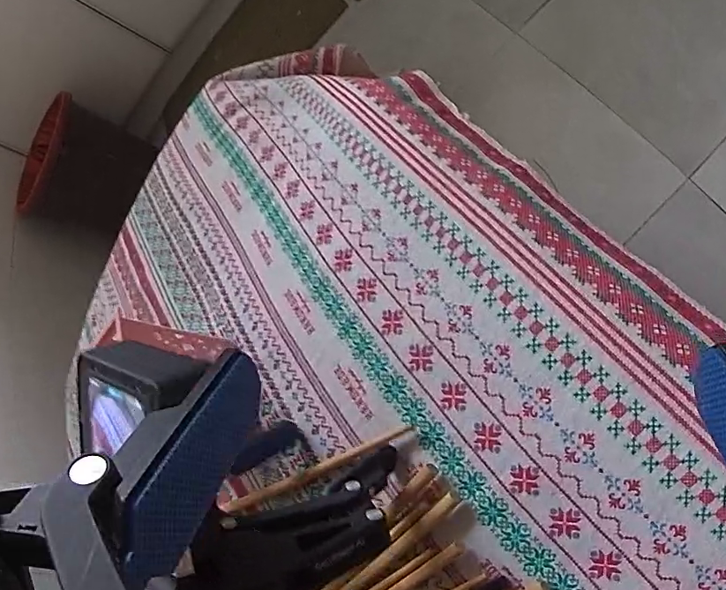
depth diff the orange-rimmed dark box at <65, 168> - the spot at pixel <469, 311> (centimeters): 62
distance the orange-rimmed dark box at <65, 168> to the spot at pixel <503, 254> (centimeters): 91
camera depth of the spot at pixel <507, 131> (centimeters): 57
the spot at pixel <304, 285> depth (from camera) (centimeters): 36
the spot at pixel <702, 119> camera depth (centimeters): 42
